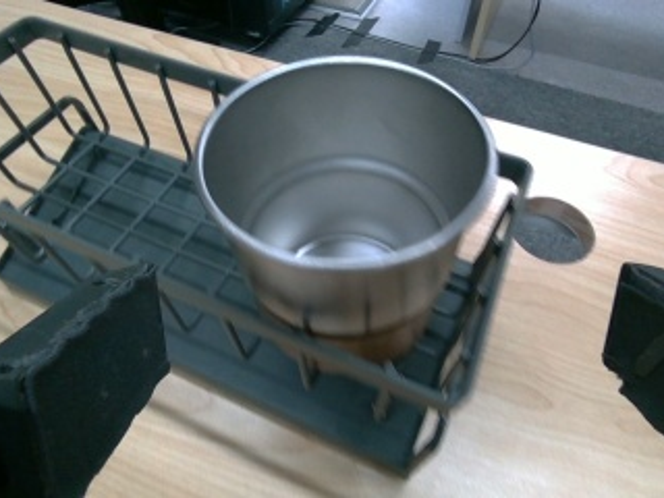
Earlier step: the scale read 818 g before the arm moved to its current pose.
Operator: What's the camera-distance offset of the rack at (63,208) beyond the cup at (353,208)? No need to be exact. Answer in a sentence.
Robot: Seen from the camera, the rack at (63,208) lies further off than the cup at (353,208) by about 6 cm.
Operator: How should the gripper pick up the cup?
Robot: Grip its rim and lift straight up.
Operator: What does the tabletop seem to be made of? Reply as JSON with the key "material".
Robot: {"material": "wood or wood-look laminate"}
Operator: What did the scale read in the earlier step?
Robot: 818 g
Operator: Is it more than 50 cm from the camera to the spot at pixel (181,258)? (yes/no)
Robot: No.
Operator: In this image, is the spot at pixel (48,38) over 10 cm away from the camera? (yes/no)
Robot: Yes.
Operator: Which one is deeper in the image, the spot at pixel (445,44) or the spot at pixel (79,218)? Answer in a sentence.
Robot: Comparing the spot at pixel (445,44) and the spot at pixel (79,218), the more distant object is the spot at pixel (445,44).
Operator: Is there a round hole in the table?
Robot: Yes, to the right of the rack.
